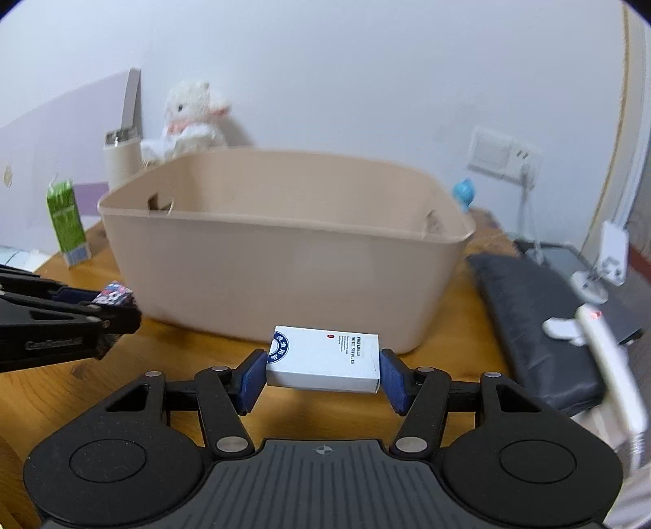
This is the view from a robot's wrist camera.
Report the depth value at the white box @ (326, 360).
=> 0.138m
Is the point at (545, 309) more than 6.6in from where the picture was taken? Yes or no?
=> yes
